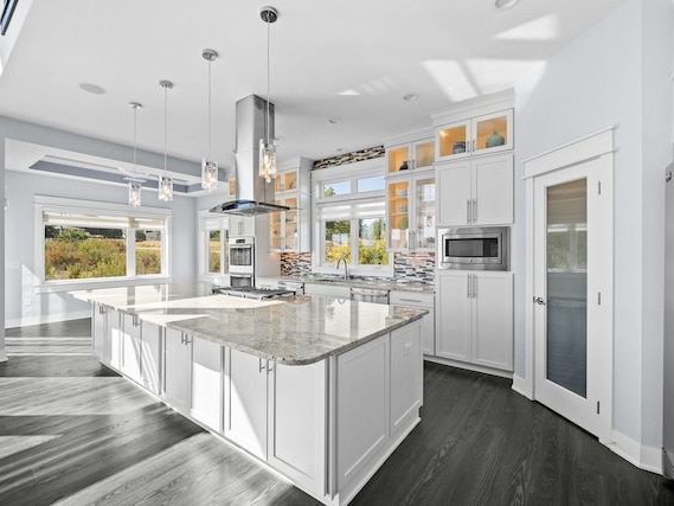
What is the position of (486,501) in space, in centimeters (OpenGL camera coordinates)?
(78, -129, -171)

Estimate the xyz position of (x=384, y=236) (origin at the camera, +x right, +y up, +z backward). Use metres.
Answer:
(0.72, 0.25, -4.99)

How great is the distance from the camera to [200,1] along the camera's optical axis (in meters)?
2.09

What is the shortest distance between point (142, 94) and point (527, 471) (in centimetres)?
440

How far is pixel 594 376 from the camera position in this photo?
2287mm

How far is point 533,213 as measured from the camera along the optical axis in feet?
9.38

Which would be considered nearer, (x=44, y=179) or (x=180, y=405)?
(x=180, y=405)

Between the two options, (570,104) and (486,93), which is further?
(486,93)

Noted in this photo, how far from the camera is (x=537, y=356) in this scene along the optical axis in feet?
9.20

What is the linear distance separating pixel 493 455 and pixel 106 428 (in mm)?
2707

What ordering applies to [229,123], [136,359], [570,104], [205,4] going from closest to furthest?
[205,4] → [570,104] → [136,359] → [229,123]

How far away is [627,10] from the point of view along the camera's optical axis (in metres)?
2.07

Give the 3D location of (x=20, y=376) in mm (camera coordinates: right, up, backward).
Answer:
(-3240, -1264, -3467)

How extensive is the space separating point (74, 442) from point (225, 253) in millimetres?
5632

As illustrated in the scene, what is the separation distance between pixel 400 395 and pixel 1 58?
4.38 metres

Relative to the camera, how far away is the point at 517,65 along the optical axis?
2833mm

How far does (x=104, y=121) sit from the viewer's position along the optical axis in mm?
3974

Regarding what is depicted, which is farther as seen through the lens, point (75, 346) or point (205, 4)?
point (75, 346)

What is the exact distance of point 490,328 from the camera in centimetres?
339

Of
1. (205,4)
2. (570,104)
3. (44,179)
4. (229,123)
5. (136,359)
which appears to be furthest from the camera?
(44,179)

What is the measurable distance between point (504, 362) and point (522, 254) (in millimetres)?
1119

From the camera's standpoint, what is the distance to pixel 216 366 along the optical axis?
84.8 inches

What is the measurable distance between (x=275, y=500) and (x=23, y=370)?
3.60m
